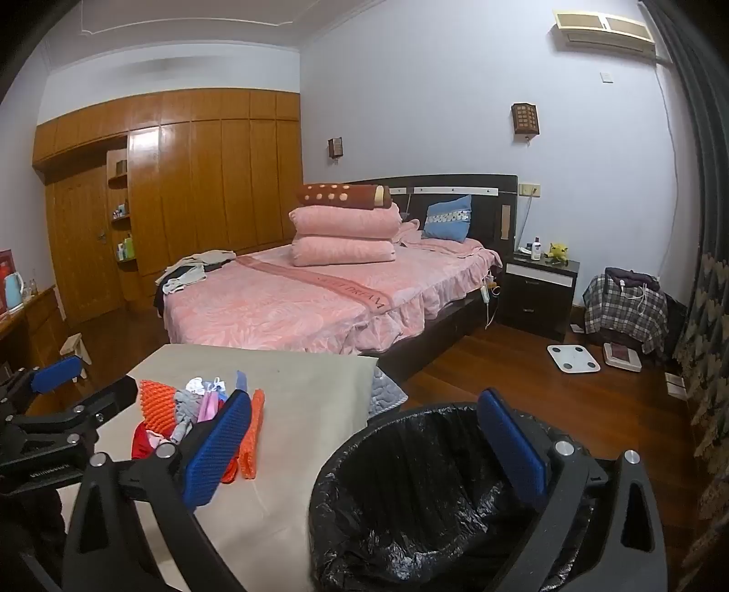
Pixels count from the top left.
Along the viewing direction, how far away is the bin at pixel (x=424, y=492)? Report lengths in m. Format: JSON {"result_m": 0.35}
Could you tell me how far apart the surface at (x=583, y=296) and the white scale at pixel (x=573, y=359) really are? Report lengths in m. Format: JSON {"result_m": 0.48}
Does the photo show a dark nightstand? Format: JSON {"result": true}
